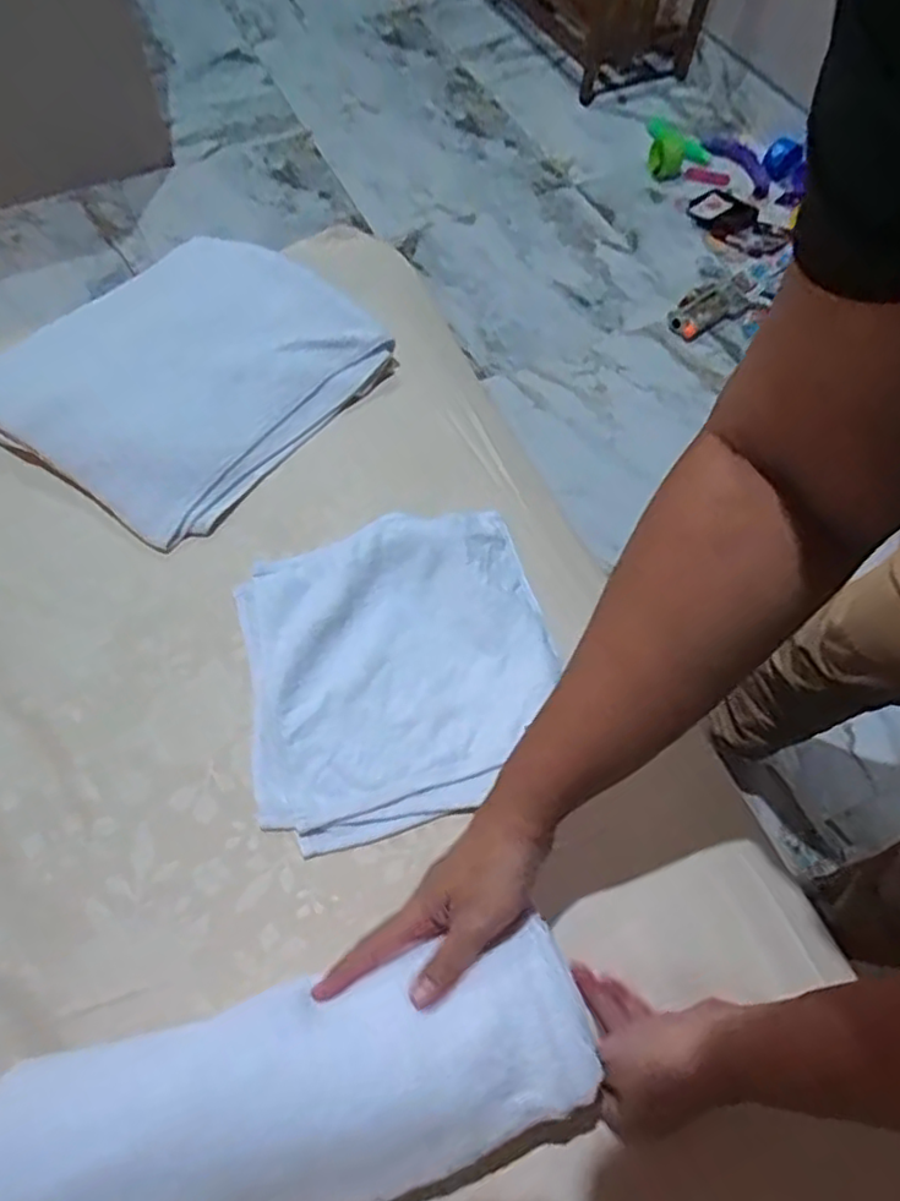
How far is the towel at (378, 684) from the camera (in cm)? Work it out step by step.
Edges: (389, 515), (389, 838)
Actual size ≈ 26.0 cm
Size in pixels = 838 - 515 = 323 px
Focal length ≈ 720 px
Distance = focal length * actual size / size in pixels = 720 * 26.0 / 323 = 58.0 cm
